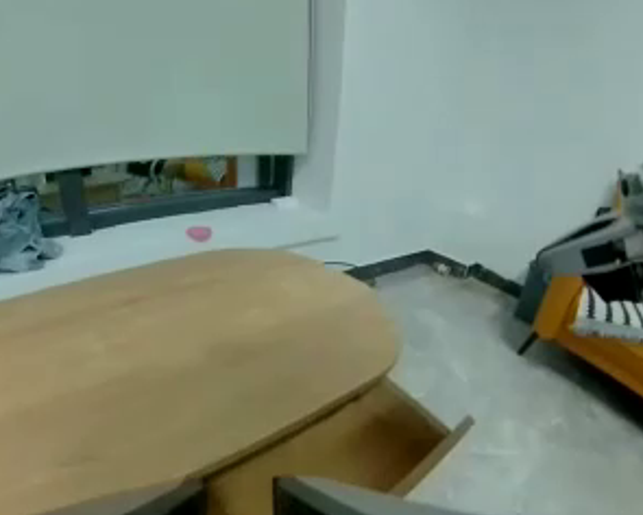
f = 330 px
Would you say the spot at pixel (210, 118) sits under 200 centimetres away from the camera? yes
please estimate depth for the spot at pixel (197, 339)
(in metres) 0.413 metres
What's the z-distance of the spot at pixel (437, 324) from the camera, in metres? 1.462 metres
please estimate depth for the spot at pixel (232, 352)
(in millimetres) 398 millimetres
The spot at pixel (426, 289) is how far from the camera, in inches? 69.7 inches
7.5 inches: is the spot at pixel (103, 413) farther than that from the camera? yes
